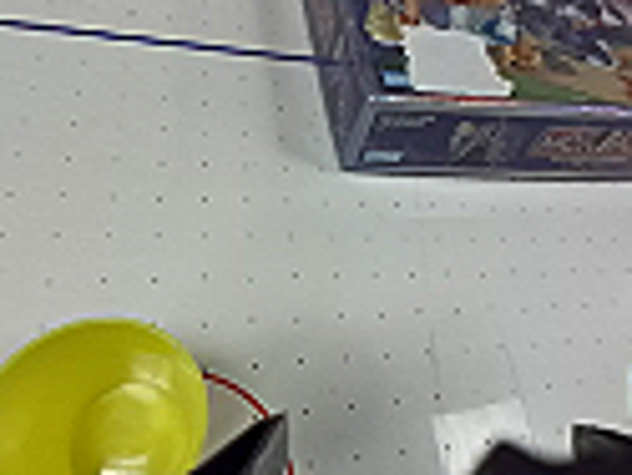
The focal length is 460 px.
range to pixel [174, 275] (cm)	26.2
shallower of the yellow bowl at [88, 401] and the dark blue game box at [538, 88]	yellow bowl
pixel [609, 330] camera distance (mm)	296
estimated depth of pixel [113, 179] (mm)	282
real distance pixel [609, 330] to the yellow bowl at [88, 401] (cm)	31.4
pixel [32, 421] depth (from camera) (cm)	18.1
